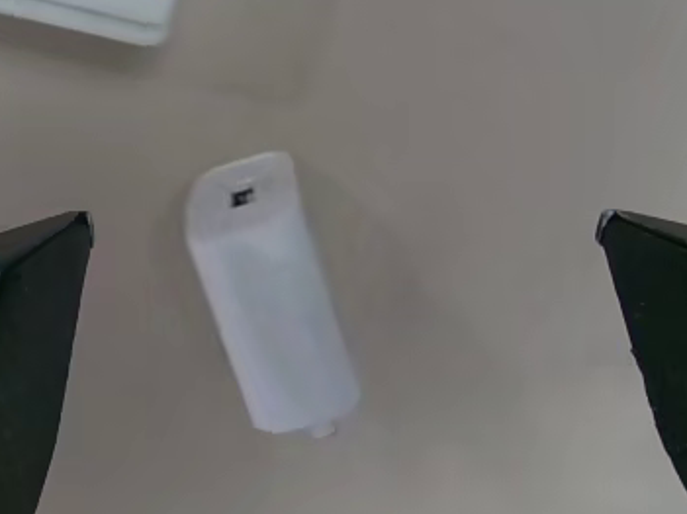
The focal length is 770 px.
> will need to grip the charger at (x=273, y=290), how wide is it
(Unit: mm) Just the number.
25
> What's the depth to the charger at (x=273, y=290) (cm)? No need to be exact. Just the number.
16
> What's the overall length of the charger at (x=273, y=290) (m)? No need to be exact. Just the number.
0.06
